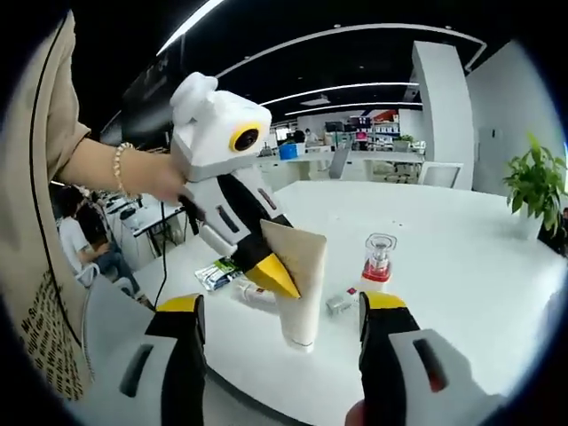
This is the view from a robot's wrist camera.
point (x=205, y=271)/point (x=324, y=102) closer to camera ... point (x=205, y=271)
point (x=225, y=116)/point (x=224, y=261) farther from lens ... point (x=224, y=261)
point (x=225, y=116) distance from point (x=205, y=271) (meters) ... 0.45
point (x=407, y=139) camera range (meters) ... 3.59
point (x=309, y=109) camera distance (meters) ... 5.21
est. distance point (x=309, y=109) to point (x=324, y=102) (meters) ... 0.54
point (x=235, y=86) observed depth (meters) ... 3.52
